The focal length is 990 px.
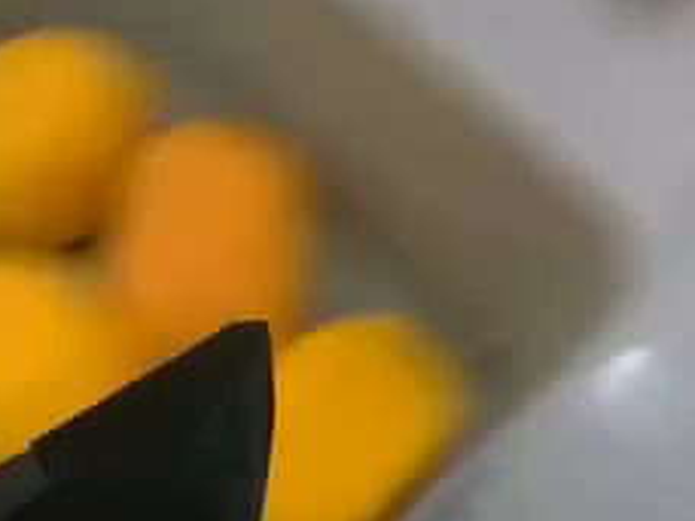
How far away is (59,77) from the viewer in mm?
250

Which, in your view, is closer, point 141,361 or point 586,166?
point 141,361

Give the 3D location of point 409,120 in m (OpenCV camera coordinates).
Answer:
(0.016, -0.034, 0.239)

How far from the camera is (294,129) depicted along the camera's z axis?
0.909 ft

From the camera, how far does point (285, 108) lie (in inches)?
10.80

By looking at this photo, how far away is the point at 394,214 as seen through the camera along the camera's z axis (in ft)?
0.86

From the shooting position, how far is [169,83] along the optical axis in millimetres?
309

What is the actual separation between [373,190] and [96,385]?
9.1 cm

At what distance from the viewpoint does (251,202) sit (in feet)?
0.77

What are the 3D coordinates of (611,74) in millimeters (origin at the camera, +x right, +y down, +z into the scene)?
(96, -68, 350)

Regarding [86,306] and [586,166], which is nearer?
[86,306]

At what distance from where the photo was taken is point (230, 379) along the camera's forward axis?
92mm

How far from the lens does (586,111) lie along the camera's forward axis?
339 millimetres

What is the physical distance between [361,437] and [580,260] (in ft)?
0.20

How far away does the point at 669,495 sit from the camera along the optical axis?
10.38 inches

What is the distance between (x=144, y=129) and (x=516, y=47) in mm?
150

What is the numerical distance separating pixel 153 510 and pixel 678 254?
0.26 m

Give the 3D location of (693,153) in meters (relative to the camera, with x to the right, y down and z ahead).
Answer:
(0.121, -0.037, 0.335)

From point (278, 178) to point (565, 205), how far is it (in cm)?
7.1
